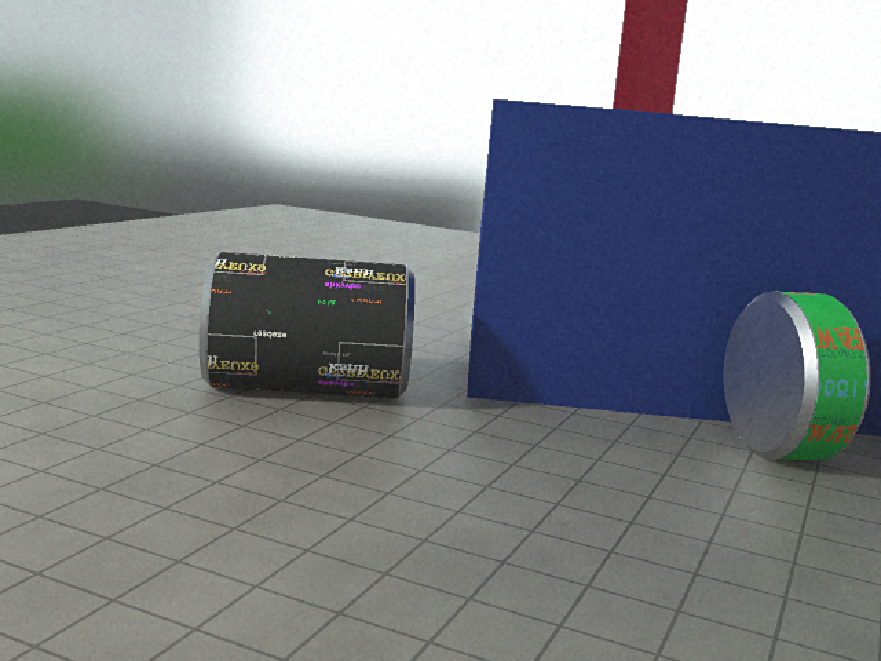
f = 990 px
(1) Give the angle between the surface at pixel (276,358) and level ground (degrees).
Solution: 74
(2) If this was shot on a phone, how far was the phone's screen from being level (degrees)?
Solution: 77
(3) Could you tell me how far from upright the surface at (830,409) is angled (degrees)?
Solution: 5
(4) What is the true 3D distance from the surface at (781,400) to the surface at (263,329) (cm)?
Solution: 26.0
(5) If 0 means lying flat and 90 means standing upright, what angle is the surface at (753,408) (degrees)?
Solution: 90
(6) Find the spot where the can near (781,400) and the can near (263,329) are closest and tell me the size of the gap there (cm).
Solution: 17.0
